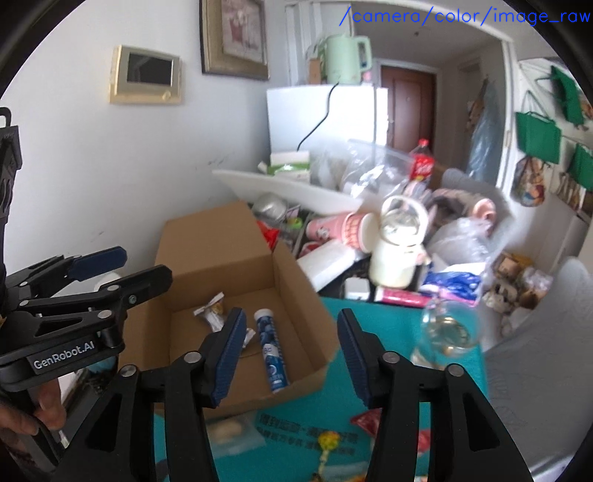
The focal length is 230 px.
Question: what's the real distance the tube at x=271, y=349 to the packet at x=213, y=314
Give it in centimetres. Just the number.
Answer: 10.9

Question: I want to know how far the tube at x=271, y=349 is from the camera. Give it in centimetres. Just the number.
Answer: 31.3

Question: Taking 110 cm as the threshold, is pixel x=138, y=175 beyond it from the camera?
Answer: Nope.

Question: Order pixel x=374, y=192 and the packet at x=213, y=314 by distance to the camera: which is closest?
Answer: packet at x=213, y=314

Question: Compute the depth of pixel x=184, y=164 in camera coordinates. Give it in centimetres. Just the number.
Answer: 58.4

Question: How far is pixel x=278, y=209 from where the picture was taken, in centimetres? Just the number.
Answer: 56.5

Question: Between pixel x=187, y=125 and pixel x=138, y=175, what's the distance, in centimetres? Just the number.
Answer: 23.0

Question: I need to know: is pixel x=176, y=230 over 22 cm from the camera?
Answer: Yep.

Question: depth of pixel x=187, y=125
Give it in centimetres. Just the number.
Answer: 54.9

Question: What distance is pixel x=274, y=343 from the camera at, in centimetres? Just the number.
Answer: 32.2

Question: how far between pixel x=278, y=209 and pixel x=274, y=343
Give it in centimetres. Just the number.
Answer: 34.4

